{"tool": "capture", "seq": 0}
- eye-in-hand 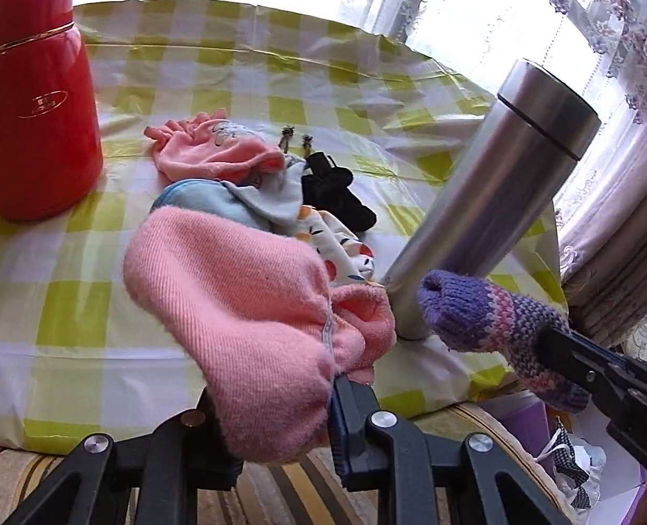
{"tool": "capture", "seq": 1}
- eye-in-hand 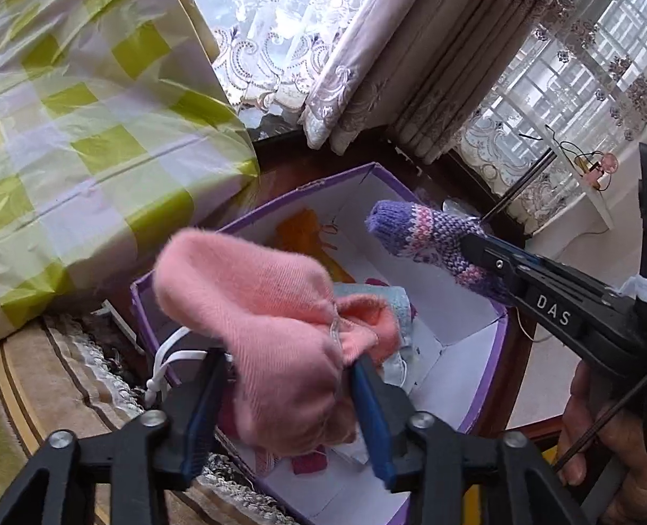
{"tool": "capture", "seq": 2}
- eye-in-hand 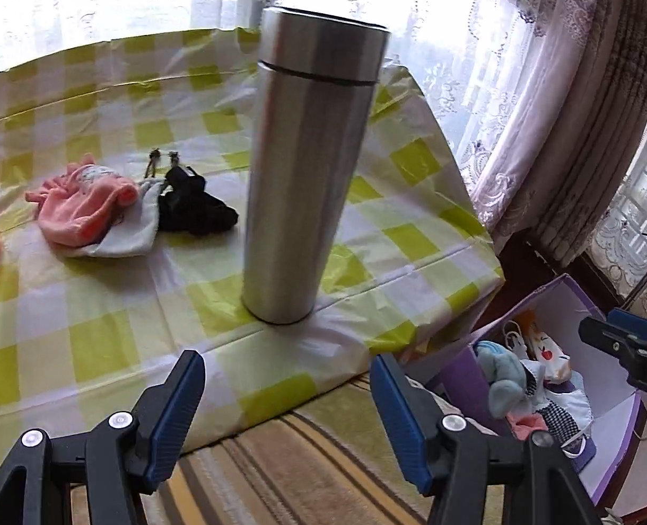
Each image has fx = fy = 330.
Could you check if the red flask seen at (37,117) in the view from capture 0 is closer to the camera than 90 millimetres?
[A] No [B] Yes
A
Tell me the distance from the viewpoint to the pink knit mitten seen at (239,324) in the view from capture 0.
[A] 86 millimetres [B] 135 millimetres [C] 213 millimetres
A
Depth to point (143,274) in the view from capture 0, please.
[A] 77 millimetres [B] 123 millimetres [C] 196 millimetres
A
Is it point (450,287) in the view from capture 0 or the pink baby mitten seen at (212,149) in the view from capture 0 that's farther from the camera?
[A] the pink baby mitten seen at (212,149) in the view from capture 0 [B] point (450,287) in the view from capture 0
A
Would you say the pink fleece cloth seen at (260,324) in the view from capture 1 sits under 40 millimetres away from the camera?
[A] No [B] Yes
A
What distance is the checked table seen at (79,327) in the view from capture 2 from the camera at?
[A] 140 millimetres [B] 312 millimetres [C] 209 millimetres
C
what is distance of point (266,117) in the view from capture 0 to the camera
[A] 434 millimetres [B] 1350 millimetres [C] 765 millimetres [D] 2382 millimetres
A
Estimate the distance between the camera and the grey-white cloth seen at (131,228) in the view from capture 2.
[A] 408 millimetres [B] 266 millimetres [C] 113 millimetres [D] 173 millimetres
B
